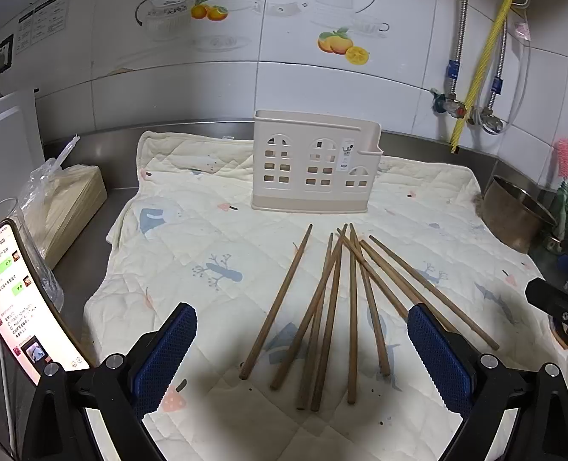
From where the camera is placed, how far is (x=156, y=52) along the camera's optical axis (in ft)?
1.113

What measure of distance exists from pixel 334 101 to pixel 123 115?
1.325 feet

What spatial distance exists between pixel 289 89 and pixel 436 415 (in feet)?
1.663

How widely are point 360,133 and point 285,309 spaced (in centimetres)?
25.0

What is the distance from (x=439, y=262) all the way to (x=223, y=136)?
1.323 feet

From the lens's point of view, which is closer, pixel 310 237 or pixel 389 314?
pixel 389 314

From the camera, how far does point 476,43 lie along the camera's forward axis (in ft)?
1.140

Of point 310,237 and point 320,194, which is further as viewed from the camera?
point 320,194

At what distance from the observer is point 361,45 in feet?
1.225

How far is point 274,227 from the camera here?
1.209 ft

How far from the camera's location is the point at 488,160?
1.690ft

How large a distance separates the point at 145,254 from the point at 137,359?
0.262 meters

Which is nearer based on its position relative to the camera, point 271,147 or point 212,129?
point 271,147

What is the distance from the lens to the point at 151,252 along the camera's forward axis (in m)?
0.302

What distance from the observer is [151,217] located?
0.345 m

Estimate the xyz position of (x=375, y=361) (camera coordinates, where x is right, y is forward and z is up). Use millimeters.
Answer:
(83, 210, -121)

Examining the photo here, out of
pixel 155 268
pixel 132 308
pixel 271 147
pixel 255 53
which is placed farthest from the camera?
pixel 255 53

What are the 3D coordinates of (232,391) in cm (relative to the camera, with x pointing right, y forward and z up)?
(-4.4, 18.2, -13.1)

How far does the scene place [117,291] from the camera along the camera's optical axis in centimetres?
24.3

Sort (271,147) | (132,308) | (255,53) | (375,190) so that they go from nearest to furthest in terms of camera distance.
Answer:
(132,308) → (271,147) → (255,53) → (375,190)

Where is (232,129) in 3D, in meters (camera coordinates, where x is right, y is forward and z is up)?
(-0.091, 0.422, 0.173)

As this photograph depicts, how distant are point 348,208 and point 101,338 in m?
0.386

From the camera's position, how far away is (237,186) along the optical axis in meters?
0.443
